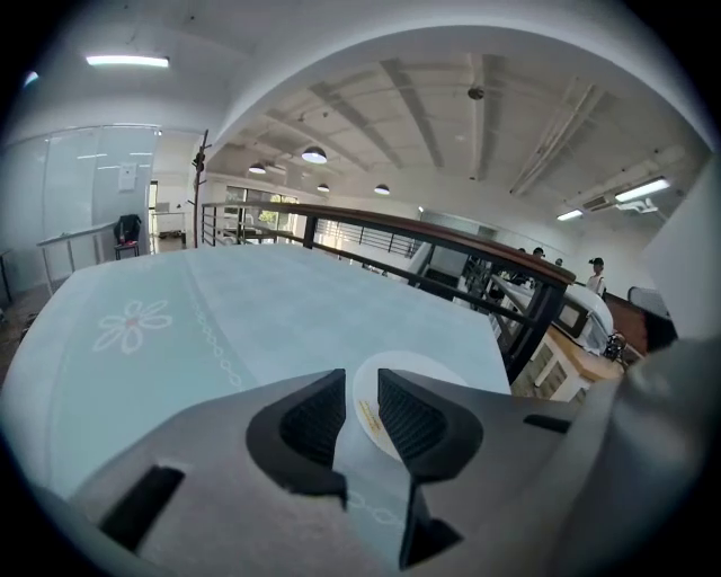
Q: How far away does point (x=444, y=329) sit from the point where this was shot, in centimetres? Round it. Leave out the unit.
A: 36
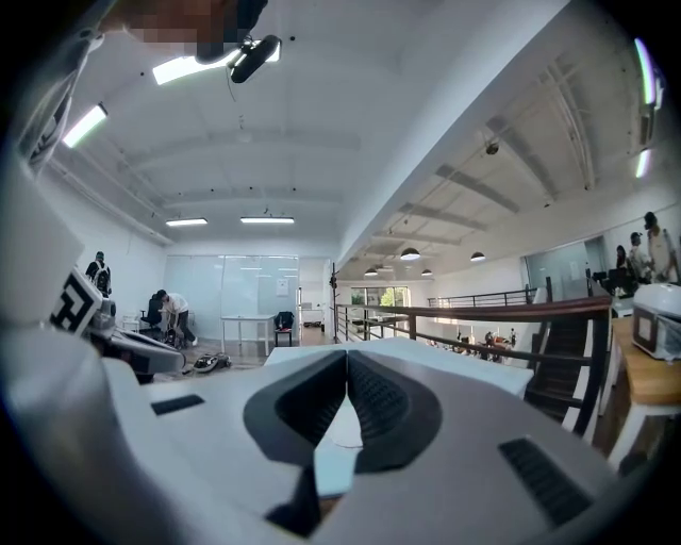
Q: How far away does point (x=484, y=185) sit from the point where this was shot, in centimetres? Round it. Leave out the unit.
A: 314
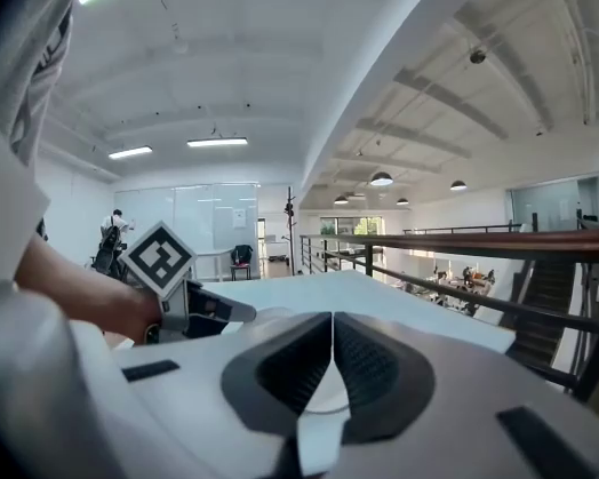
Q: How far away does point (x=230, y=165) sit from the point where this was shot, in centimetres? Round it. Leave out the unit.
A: 417
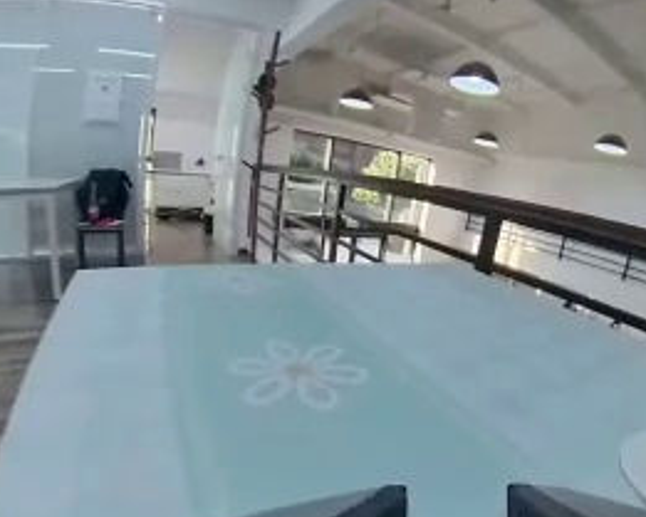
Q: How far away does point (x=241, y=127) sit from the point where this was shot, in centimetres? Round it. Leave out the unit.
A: 412
